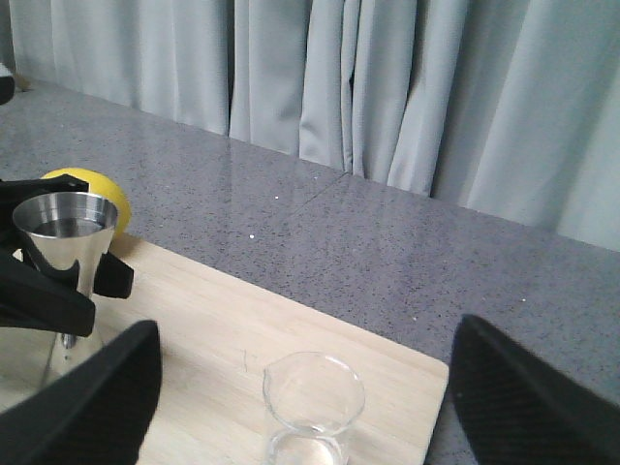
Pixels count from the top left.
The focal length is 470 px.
Input: Would pixel (32, 251) be more than 10 centimetres from the camera in this shot? Return a boolean.
Output: True
Input: Say the depth of pixel (597, 372). Answer in a sentence.
Output: In this image, the depth of pixel (597, 372) is roughly 37.4 centimetres.
Input: Is it pixel (111, 278) or pixel (363, 300) that's farther from the camera? Answer in a sentence.
Output: Looking at pixel (111, 278) and pixel (363, 300), the one further back is pixel (363, 300).
Input: Checking: how far is pixel (206, 279) from my camera right now? Answer in a sentence.
Output: The camera is separated from pixel (206, 279) by 38.7 centimetres.
Input: Find out if pixel (346, 272) is farther than 20 centimetres from the camera
Return a boolean.
Output: True
